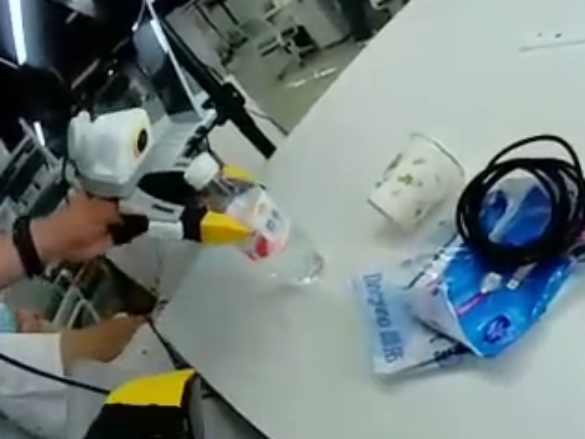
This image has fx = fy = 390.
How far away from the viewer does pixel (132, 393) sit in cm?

10.2 cm from the camera.

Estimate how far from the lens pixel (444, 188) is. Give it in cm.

About 33.8 cm.

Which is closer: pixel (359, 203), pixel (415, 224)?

Pixel (415, 224) is closest.

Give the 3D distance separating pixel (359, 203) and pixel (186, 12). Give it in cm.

Approximately 539.0 cm.

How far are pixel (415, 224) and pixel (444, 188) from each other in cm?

Estimated: 4.3 cm.

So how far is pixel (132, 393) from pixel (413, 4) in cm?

Straight line: 112.2 cm.

